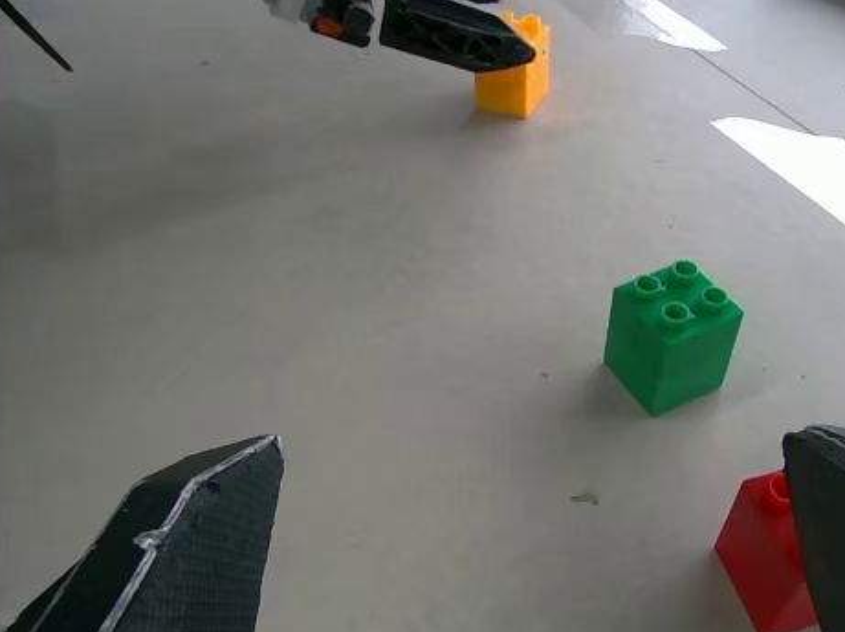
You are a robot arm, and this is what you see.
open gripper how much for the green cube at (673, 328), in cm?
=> 4.5 centimetres.
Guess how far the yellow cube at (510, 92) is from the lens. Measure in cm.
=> 36.7 centimetres.
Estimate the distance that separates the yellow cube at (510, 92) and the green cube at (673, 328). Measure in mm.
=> 201 millimetres.
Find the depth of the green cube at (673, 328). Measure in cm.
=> 22.0 centimetres.
